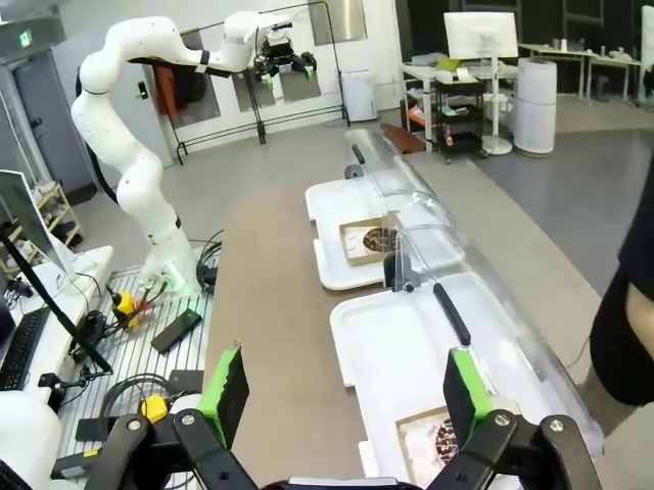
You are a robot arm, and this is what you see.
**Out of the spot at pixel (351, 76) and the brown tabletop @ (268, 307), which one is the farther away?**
The spot at pixel (351, 76)

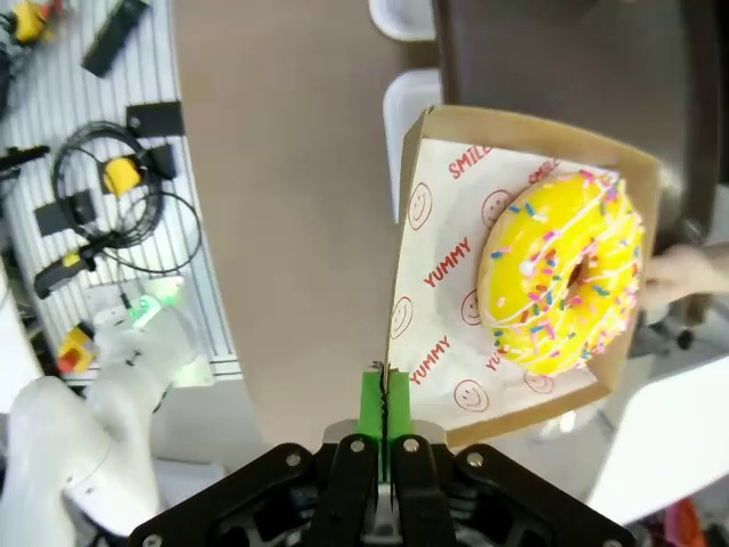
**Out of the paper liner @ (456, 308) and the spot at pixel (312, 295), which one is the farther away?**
The spot at pixel (312, 295)

